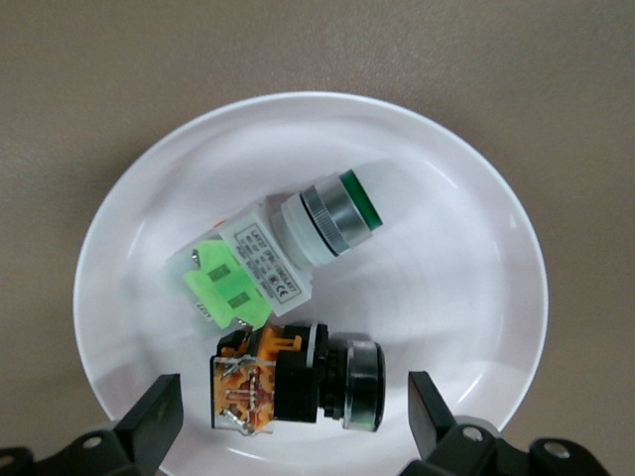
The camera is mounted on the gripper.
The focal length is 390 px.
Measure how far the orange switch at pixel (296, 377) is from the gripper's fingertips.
Measured at the fingertips, my distance to the orange switch at pixel (296, 377) is 0.9 inches.
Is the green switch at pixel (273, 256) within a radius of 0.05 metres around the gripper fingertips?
No
